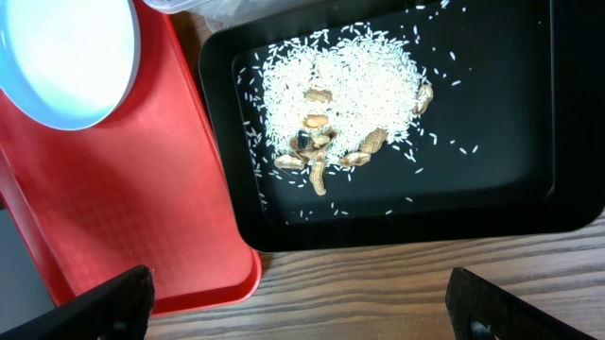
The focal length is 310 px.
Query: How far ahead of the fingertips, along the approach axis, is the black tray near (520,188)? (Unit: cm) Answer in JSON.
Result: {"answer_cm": 14.6}
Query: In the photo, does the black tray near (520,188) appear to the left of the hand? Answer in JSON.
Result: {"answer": false}
